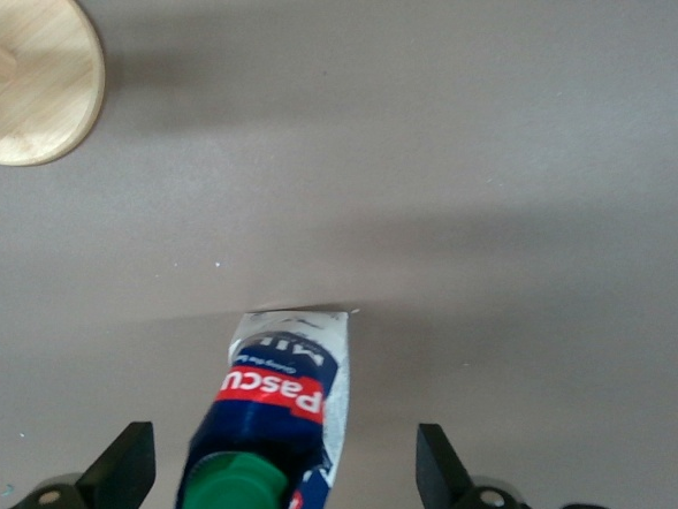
**which direction should the robot hand go, and how much, to face the carton at (287,380) straight on
Options: right by 0.0 inches and down by 1.0 inches | right by 0.0 inches and up by 1.0 inches**
right by 0.0 inches and up by 1.0 inches

